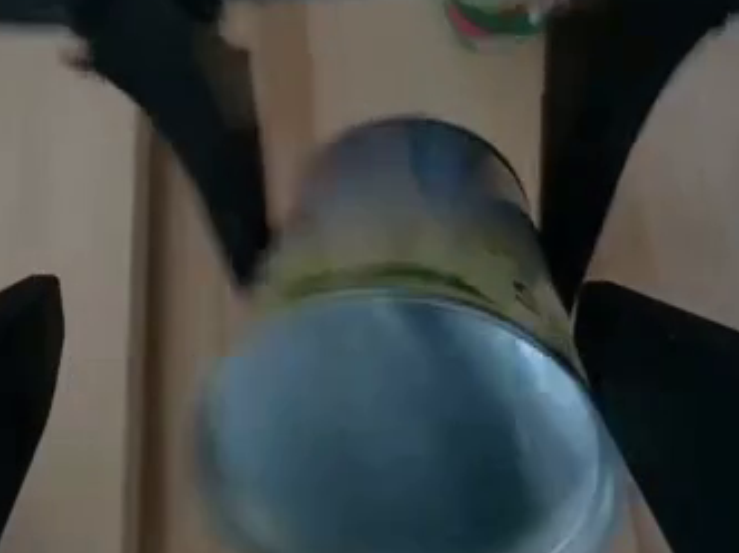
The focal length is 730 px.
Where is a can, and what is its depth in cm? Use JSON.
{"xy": [407, 453], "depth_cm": 9.6}
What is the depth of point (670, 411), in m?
0.087
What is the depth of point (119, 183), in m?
0.328
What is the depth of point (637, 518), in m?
0.254
